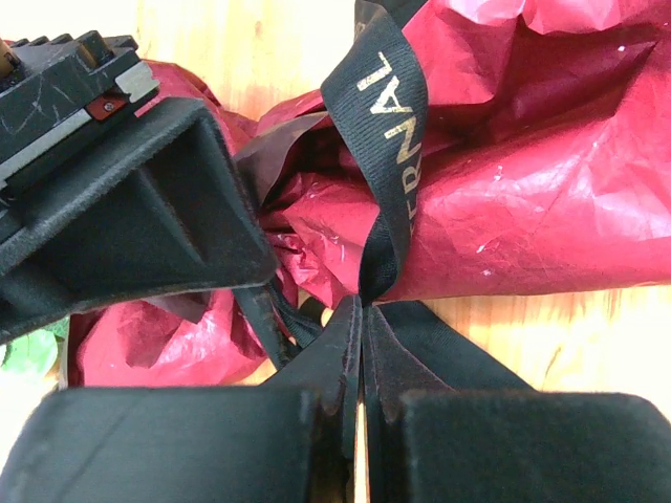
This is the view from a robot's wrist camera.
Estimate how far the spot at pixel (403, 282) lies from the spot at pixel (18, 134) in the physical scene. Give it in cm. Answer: 10.1
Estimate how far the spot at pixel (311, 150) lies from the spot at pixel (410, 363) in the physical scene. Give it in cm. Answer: 8.2
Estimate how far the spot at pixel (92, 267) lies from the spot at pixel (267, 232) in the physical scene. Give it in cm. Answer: 6.9
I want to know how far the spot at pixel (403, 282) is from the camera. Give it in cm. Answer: 13.7
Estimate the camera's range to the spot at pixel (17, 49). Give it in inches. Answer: 5.1
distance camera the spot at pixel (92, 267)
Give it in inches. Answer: 4.9
